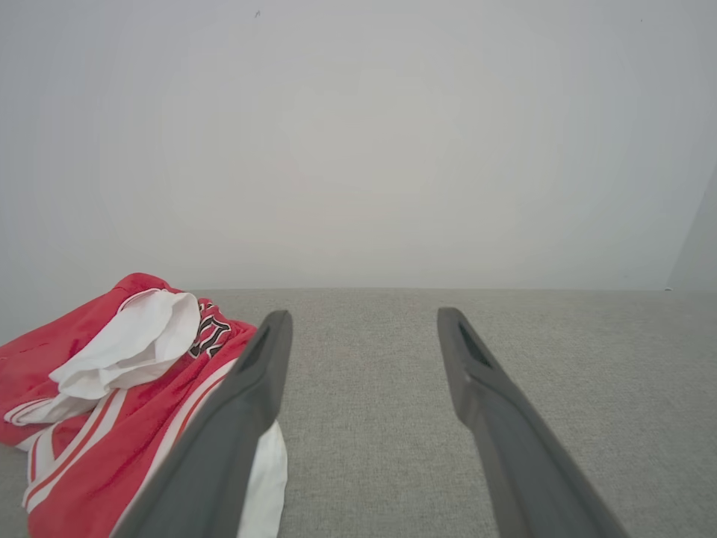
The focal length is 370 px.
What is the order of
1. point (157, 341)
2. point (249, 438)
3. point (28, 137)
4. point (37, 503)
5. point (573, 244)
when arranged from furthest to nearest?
1. point (573, 244)
2. point (28, 137)
3. point (157, 341)
4. point (37, 503)
5. point (249, 438)

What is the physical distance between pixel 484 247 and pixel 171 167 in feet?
1.72

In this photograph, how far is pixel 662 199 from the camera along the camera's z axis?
63.2 centimetres

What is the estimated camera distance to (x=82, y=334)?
310mm

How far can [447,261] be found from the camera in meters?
0.65

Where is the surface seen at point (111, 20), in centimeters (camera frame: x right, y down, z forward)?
(-31.8, -32.0, 45.6)

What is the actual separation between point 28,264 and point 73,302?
3.58 inches

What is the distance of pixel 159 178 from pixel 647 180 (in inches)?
32.00

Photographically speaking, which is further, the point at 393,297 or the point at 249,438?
the point at 393,297

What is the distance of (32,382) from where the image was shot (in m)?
0.28

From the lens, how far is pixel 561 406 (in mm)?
281

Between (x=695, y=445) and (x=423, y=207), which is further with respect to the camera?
(x=423, y=207)

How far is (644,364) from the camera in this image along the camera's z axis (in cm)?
32.0

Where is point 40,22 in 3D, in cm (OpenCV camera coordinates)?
(-41.1, -31.8, 45.1)

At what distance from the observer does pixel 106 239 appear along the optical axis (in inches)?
23.39

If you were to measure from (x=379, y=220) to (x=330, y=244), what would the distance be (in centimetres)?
9.1

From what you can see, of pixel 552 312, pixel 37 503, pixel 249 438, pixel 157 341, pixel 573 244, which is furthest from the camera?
pixel 573 244

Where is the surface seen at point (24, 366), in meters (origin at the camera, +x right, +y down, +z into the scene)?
(-0.280, 0.082, 0.306)

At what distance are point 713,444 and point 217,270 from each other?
0.64 metres

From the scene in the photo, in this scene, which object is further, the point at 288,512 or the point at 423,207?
the point at 423,207

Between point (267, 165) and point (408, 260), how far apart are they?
280 mm

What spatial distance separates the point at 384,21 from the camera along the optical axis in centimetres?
47.7

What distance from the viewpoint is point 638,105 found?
1.829 feet
